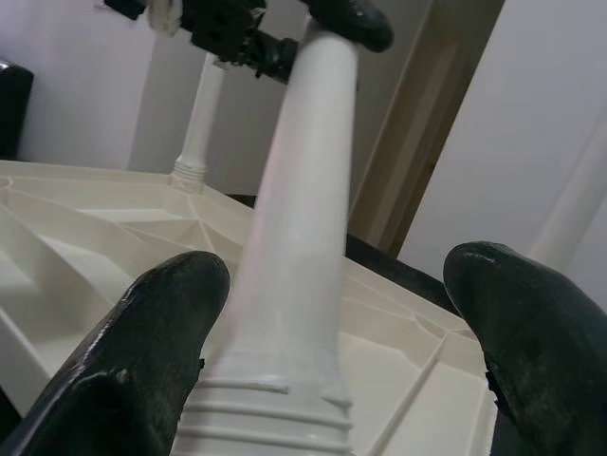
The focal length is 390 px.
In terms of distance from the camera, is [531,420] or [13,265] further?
[13,265]

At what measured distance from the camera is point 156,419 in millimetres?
62

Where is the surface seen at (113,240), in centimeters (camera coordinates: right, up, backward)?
(-15.8, -1.4, -31.3)

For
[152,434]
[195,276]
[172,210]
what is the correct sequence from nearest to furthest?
[152,434], [195,276], [172,210]

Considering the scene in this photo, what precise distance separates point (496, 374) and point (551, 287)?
22 mm

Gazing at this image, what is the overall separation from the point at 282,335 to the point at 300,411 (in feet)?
0.069

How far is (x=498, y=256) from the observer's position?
8.3 centimetres

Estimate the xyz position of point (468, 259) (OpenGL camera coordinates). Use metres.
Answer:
(0.039, -0.008, -0.090)

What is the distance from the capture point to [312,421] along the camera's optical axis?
8.0cm

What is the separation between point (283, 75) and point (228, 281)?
158 millimetres

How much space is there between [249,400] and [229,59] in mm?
180

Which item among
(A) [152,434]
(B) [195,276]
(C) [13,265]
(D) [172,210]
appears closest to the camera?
(A) [152,434]

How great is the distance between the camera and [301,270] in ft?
0.381

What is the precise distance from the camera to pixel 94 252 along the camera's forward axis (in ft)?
1.022

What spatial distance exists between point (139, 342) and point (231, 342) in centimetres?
3.6

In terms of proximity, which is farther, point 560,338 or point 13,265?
point 13,265

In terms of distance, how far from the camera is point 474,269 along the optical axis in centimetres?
8.7

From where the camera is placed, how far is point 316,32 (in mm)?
196

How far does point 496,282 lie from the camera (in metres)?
0.079

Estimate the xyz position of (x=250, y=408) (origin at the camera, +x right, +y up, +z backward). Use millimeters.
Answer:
(-11, -39, -80)

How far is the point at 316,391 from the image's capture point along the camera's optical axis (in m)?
0.086

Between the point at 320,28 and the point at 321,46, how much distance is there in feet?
0.041

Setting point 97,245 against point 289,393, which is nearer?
point 289,393
